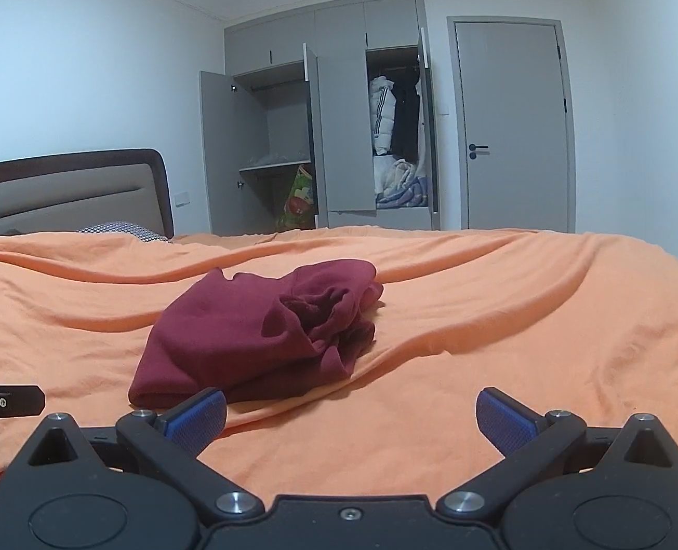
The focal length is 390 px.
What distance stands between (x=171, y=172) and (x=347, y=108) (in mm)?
1386

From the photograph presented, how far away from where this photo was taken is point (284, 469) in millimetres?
217

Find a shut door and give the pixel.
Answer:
[516,127]

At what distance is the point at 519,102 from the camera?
2469 mm

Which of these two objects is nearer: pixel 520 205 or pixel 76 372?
pixel 76 372

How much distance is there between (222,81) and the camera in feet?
9.473

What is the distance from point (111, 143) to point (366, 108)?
1.818m

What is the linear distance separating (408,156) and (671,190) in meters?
1.911

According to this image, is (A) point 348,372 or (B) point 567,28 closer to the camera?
(A) point 348,372

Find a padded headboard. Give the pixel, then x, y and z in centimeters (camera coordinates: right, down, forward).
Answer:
(51, 194), at (-133.8, -39.2, 142.5)

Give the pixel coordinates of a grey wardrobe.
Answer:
(342,127)

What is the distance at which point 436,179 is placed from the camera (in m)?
2.742

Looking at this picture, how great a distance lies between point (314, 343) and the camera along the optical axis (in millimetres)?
313

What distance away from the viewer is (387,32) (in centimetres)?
256.7

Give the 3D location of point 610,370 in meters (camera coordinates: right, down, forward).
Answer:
(0.245, 0.083, 0.282)

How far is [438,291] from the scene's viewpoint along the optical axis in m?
0.566

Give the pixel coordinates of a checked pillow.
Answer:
(123,227)

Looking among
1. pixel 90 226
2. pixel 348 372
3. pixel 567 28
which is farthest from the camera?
pixel 567 28

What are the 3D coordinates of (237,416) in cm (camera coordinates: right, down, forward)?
(-7.6, 10.5, 27.1)

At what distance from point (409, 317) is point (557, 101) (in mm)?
2813

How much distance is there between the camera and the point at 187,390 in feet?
0.981
